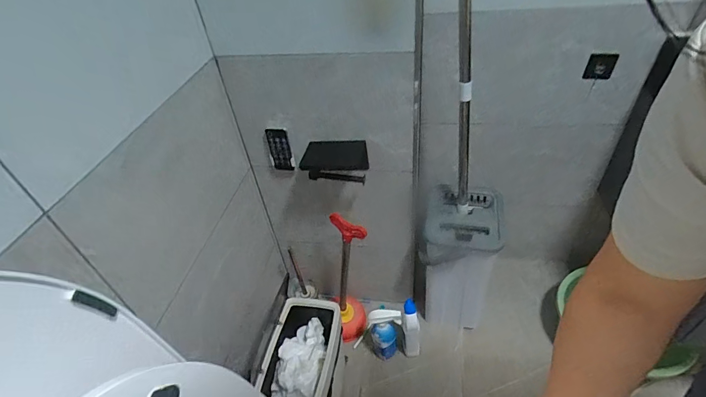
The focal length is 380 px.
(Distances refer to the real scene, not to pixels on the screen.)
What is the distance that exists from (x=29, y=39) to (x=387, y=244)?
91.8 centimetres

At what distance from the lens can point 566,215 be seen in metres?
1.183

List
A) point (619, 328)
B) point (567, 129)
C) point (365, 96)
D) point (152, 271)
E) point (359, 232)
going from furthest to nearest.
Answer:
point (567, 129)
point (359, 232)
point (365, 96)
point (152, 271)
point (619, 328)

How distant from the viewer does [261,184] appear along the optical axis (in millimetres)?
994

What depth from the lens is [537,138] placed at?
1.046 meters

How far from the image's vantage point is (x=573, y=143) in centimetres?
106.2

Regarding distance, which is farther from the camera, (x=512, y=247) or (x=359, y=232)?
(x=512, y=247)

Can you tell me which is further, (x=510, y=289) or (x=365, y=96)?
(x=510, y=289)

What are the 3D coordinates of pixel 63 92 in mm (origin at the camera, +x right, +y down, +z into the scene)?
(-577, -211, 752)

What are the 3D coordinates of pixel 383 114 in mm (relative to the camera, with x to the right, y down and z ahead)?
(70, -197, 883)

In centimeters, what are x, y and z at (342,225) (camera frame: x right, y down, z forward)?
(-2.6, 6.7, 93.6)

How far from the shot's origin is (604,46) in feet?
2.991

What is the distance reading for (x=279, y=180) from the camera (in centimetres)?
98.9

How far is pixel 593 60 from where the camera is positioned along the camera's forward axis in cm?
93.1

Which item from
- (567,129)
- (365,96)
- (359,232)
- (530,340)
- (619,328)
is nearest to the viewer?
(619,328)

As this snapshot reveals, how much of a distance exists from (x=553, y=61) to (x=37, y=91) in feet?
3.715

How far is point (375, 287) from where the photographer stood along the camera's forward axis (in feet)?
4.056

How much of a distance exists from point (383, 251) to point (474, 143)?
0.409 meters

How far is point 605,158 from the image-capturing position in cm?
108.4

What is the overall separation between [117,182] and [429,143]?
2.488 ft

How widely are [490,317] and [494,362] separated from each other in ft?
0.448

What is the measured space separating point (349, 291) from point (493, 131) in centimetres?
66.0
